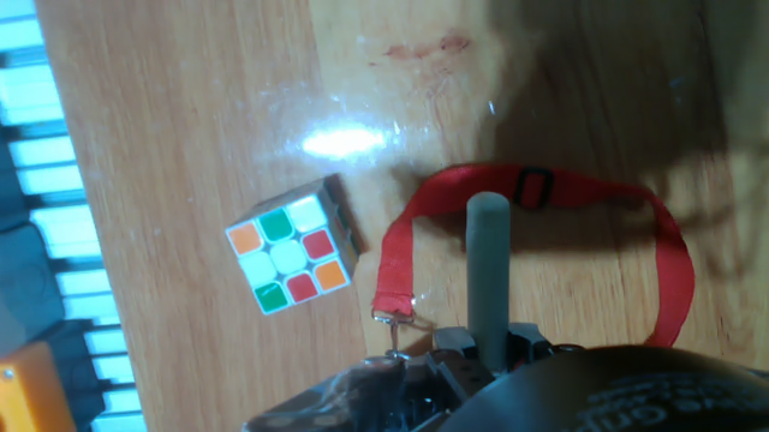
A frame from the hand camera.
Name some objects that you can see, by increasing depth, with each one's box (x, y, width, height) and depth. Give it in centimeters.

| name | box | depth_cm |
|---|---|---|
| rubik's cube | [226, 179, 133, 135] | 29.9 |
| orange plastic part | [0, 342, 76, 90] | 32.9 |
| red strap | [372, 164, 323, 183] | 33.3 |
| white slatted plastic rack | [0, 0, 147, 432] | 35.2 |

